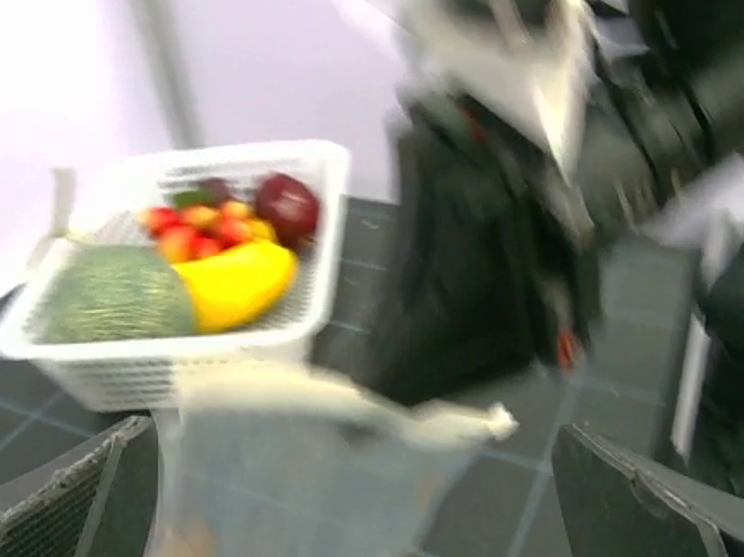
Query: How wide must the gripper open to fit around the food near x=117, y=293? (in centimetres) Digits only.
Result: 10.8
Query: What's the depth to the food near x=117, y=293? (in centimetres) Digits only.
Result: 51.2
